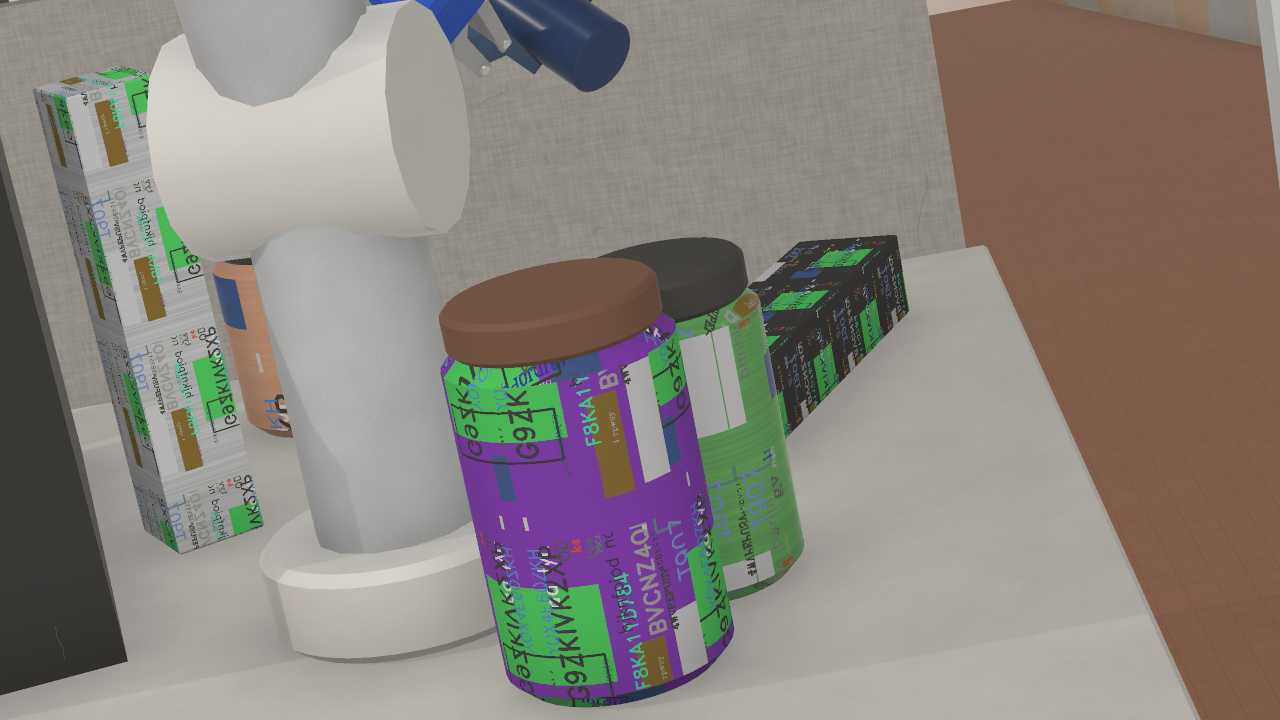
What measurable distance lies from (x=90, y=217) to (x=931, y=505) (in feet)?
1.171

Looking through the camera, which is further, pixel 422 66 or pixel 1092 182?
pixel 1092 182

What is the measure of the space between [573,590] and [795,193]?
820 millimetres

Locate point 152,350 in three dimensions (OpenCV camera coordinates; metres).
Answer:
(-0.199, -0.004, 1.153)

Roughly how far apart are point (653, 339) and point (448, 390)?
0.230 feet

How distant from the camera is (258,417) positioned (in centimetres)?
130.7

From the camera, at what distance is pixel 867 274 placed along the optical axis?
1.264 m

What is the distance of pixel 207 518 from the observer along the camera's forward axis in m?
1.177

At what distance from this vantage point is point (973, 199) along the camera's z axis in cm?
424.4

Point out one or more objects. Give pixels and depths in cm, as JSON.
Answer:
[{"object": "jar", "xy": [585, 481], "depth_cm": 91.3}]

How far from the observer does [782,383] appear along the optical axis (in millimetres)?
1169

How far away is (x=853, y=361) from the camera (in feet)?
4.078

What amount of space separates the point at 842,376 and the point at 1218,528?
5.508 feet

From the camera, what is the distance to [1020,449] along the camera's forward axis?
43.51 inches

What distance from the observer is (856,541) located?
104.4 cm

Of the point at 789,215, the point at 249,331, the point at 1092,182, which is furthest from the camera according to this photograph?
the point at 1092,182

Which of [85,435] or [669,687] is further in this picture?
[85,435]

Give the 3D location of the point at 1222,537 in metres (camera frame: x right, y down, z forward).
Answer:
(0.577, 0.176, 2.803)
